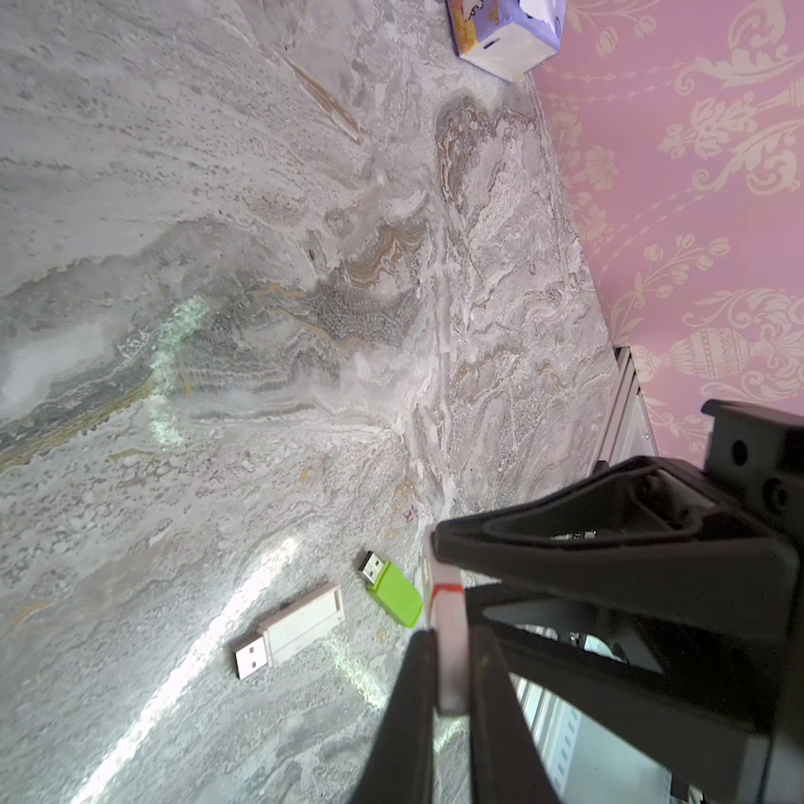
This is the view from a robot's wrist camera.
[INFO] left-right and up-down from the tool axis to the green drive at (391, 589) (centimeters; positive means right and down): [-3.5, 11.8]
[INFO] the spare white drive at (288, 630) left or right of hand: left
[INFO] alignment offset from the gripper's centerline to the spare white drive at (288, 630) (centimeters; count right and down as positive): [-7.4, 9.2]
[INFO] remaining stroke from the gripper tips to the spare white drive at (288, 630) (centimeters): 7.4
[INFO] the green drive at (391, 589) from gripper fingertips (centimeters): 17.1
